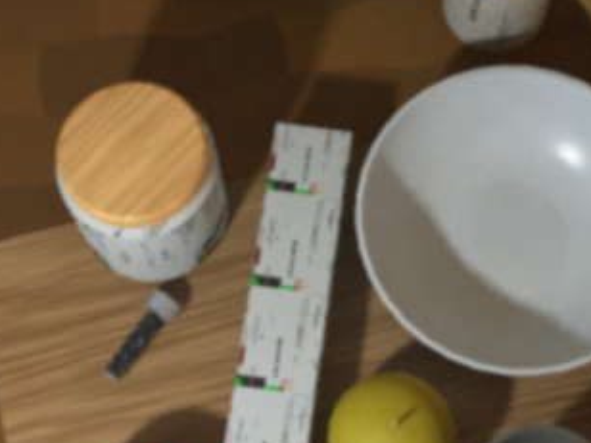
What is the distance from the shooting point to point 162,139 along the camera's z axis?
73.2cm

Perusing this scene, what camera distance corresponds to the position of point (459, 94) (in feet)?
2.658

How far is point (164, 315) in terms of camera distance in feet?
2.620

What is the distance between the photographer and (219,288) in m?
0.820

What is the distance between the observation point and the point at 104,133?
733 mm

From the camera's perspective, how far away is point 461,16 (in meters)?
0.831
